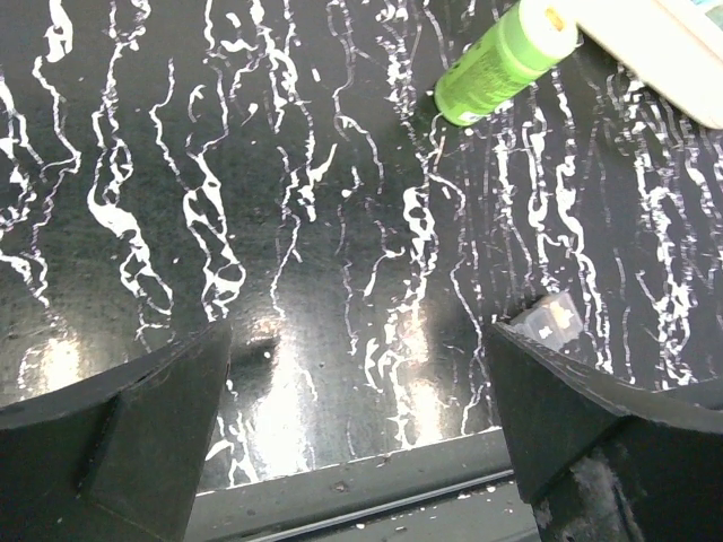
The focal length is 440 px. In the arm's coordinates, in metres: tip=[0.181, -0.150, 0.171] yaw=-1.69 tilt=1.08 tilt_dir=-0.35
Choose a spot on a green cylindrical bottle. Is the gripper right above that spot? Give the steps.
Green cylindrical bottle: pixel (533, 36)
Going straight down, the gripper lands at: (265, 339)
Offset right in the picture: about 0.142 m
Offset up in the picture: about 0.194 m
Picture right, in the arm's axes = (cos(yaw), sin(yaw)) = (cos(-1.69), sin(-1.69)) = (-0.119, -0.993)
Picture up, in the arm's axes = (-sin(yaw), cos(yaw)) = (0.993, -0.119)
Move = offset right * picture right + offset up * picture up = 0.142 * (-0.119, -0.993) + 0.194 * (0.993, -0.119) = (0.176, -0.164) m
Target = tip + move = (0.181, -0.150) + (0.176, -0.164) = (0.357, -0.314) m
Length of the move = sqrt(0.176^2 + (-0.164)^2) = 0.241 m
Lined up (within 0.02 m)? 0.241 >= 0.02, so no
